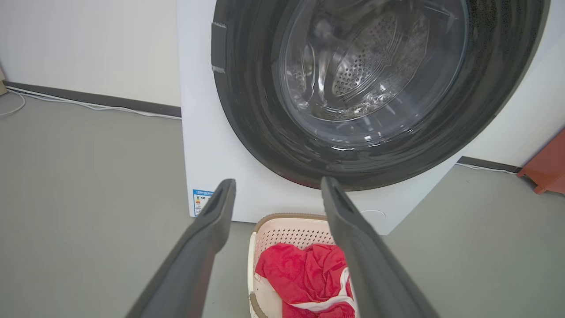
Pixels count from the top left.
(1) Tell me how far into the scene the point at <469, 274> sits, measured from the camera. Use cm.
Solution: 64.0
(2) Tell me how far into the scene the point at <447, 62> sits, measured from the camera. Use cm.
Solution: 35.2
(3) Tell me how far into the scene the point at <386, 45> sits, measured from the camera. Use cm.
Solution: 36.4
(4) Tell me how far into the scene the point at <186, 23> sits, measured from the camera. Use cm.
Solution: 30.8
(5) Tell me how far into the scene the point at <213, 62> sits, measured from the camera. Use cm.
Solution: 31.7
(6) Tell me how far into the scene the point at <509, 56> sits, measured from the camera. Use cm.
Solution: 30.6
